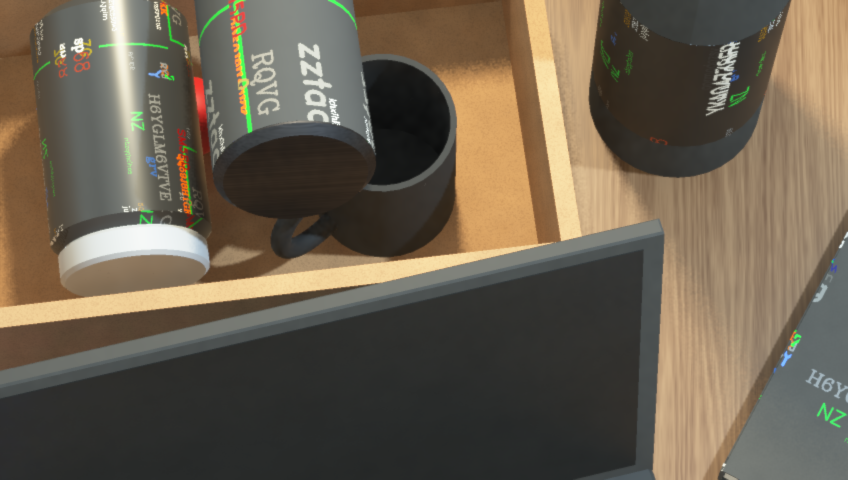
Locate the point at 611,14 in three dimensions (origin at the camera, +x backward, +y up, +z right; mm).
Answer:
(-1253, 105, 87)

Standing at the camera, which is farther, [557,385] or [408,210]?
[408,210]

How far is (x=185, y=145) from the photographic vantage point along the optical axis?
1274 mm

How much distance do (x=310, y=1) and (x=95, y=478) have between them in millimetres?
238

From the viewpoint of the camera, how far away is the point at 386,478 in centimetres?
124.0

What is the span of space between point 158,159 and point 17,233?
12.7 centimetres

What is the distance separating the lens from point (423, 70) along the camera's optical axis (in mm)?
1289

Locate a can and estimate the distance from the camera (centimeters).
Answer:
(285, 104), 119.4 centimeters

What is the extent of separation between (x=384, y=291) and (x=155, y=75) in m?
0.222

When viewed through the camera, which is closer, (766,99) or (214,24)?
(214,24)

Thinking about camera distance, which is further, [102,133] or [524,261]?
[102,133]

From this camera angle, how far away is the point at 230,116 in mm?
1203

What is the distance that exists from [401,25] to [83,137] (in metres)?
0.208

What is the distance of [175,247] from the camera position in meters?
1.253

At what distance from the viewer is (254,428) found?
1172mm

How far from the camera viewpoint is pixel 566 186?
1.234 meters

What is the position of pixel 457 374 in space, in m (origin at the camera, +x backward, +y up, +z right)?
(-1.175, -0.059, 0.015)

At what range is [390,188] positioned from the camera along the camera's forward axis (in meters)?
1.267
